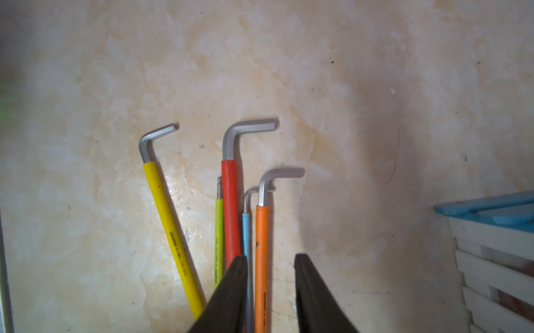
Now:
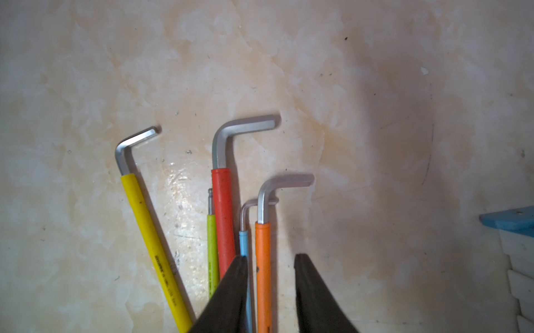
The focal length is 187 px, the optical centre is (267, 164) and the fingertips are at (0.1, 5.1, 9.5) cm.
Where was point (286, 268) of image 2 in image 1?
[280, 246]
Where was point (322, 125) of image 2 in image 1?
[312, 129]
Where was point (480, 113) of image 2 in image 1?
[434, 126]
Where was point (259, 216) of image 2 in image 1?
[259, 200]
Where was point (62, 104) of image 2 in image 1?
[92, 101]
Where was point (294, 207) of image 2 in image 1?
[288, 195]
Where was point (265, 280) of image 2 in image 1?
[263, 253]
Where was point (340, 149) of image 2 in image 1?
[326, 149]
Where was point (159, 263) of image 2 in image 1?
[173, 238]
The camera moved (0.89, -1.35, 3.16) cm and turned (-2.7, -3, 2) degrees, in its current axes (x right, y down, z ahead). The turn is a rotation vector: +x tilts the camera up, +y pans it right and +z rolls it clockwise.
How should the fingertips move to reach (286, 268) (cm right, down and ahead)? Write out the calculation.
Same point in image 1: (280, 246)
Lens distortion: small
With the camera's turn undone = (280, 246) rotated by (2.7, 3, -2) degrees = (292, 235)
Disparity in y = 235 - 268 = -33 px
Pixels from centre = 235 - 164 = 71 px
Depth = (focal length * move down - pixels from centre * move ahead) / disparity = (187 * (-1.35) - 71 * 3.16) / (-33) = (-252.45 - 224.36) / (-33) = -476.81 / (-33) = 14.4 cm
Right of the camera: about 1.4 cm
Down from the camera: about 7.5 cm
Offset = (right, down, depth) - fingertips = (1.4, 7.5, 14.4) - (0.1, 5.1, 9.5) = (1.3, 2.4, 4.9) cm
Between the fingers? no
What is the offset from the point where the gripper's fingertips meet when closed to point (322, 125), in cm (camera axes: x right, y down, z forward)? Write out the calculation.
Same point in image 1: (312, 129)
Lens distortion: small
With the camera's turn undone = (312, 129) rotated by (2.7, 3, -2) degrees = (322, 117)
Disparity in y = 117 - 125 = -8 px, too small to triangulate
Depth: about 15.2 cm
Right of the camera: about 4.4 cm
Down from the camera: about -2.9 cm
Offset = (right, down, depth) - fingertips = (4.4, -2.9, 15.2) - (0.1, 5.1, 9.5) = (4.3, -8.0, 5.7) cm
Between the fingers? no
